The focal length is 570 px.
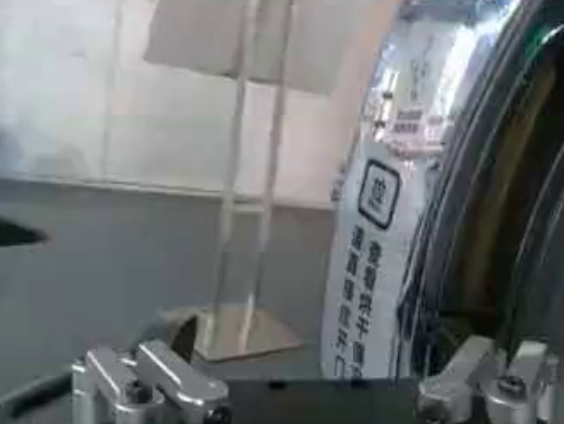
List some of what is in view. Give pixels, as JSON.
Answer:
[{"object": "white sticker", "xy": [384, 239]}]

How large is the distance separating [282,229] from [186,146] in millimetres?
906

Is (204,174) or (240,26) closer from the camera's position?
(240,26)

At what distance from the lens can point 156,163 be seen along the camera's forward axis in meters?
3.345

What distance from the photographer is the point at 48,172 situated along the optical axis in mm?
3165

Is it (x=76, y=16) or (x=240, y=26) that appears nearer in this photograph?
(x=240, y=26)

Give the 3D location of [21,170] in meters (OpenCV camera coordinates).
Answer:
(-1.440, -0.227, 3.121)

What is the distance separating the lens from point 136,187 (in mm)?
3322

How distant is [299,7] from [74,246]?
1230mm

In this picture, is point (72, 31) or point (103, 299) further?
point (72, 31)

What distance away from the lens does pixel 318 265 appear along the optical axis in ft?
7.525

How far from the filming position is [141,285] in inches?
70.87

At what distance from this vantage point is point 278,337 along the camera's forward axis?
5.047 feet

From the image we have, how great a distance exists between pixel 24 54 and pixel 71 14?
1.065 feet

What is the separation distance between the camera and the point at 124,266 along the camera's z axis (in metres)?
1.969

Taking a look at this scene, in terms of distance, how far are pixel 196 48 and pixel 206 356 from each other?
0.744 meters

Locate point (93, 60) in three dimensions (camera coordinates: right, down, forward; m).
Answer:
(-1.044, -0.834, 3.113)

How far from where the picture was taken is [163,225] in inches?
103.38
